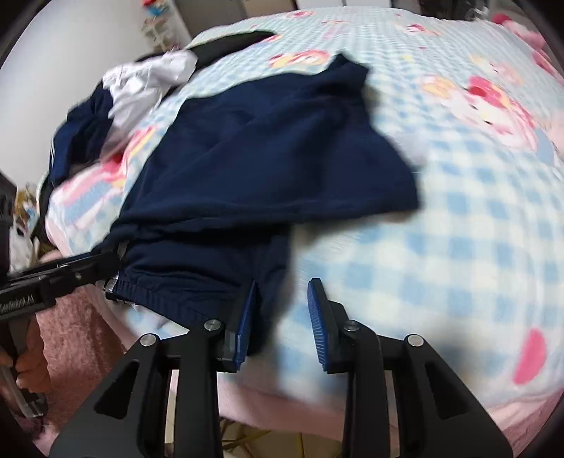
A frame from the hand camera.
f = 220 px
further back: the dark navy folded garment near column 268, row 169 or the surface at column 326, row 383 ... the dark navy folded garment near column 268, row 169
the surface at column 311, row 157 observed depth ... 0.147m
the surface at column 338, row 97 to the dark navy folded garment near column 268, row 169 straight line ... 0.113m
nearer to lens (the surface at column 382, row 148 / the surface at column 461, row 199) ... the surface at column 461, row 199
